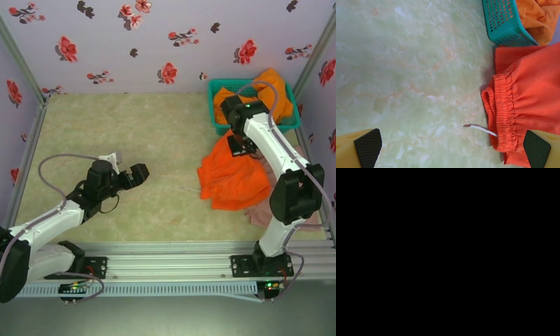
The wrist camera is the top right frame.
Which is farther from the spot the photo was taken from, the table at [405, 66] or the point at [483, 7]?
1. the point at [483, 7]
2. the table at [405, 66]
1
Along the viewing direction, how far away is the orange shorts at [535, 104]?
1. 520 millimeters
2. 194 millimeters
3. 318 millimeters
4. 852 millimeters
3
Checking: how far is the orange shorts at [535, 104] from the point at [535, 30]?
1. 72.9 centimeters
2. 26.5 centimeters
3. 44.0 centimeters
2
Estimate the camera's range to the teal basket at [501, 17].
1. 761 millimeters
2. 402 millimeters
2
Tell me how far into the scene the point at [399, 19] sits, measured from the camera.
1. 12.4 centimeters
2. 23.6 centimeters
2
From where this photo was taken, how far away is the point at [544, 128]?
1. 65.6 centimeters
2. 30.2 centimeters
2
